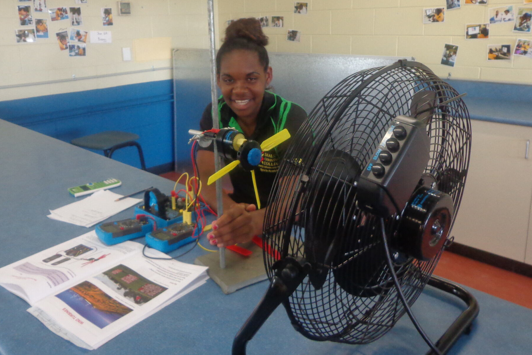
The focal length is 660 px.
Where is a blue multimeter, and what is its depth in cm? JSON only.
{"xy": [123, 230], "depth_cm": 159.8}
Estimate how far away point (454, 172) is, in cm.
122.4
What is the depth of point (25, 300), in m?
1.397
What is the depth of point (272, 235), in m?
1.153
